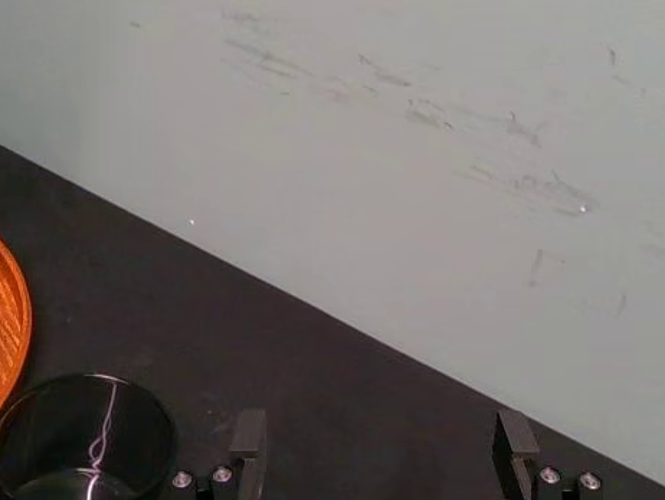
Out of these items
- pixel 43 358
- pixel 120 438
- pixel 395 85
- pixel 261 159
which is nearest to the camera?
pixel 120 438

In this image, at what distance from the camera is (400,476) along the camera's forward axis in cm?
32.7

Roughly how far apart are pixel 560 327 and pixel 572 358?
0.026m

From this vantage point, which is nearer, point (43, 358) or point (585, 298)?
point (43, 358)

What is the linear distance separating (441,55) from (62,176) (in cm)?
34.3

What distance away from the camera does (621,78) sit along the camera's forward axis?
0.333 m

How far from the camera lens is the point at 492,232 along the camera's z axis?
39.6cm

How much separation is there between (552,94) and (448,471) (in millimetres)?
244

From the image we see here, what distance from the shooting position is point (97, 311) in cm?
36.6

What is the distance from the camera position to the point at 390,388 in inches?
15.62

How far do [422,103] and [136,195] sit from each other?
25.4cm

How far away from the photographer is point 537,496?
0.477ft

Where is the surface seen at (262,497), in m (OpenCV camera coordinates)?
(-0.035, 0.125, 0.285)

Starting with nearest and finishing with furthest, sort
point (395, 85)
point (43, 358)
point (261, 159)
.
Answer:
point (43, 358)
point (395, 85)
point (261, 159)

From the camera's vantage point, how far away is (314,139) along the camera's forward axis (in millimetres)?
418

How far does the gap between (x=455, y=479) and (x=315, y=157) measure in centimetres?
24.0

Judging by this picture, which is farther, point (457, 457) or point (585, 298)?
point (585, 298)

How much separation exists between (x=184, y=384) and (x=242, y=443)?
18.5 centimetres

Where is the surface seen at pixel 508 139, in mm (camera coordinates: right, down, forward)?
(117, -73, 371)

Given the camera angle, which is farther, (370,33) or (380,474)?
(370,33)

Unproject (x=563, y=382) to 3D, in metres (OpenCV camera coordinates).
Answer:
(0.173, 0.099, 0.414)

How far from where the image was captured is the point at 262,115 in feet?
1.394

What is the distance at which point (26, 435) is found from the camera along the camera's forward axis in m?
0.229
